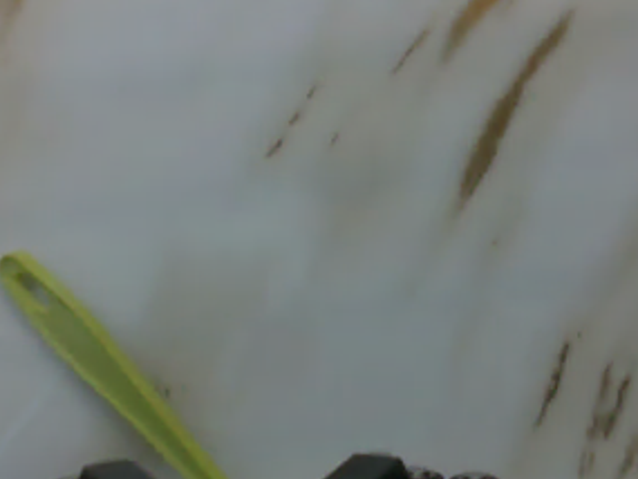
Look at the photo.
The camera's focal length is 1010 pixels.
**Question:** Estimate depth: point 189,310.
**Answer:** 12.3 inches.

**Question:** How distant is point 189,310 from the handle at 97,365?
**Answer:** 1.3 inches.

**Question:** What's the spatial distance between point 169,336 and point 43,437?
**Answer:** 1.9 inches.

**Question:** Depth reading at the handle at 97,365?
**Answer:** 12.1 inches.

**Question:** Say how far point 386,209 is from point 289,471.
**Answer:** 3.4 inches.

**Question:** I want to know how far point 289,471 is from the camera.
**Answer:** 12.4 inches.

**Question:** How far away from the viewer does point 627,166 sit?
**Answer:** 12.9 inches.

